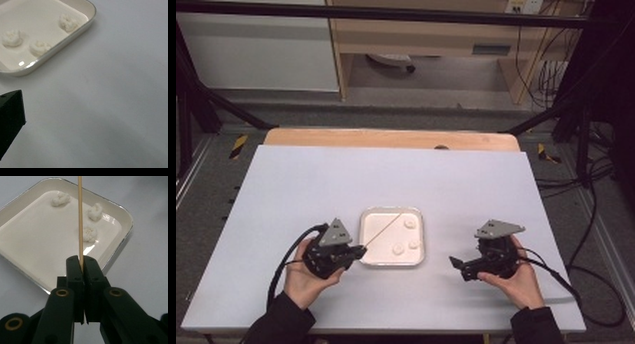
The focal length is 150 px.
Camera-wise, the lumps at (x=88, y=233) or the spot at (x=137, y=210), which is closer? lumps at (x=88, y=233)
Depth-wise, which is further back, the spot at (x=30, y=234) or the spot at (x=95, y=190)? spot at (x=95, y=190)
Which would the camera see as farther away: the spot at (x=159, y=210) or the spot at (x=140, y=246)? spot at (x=159, y=210)
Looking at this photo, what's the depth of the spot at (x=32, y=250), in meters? 0.181
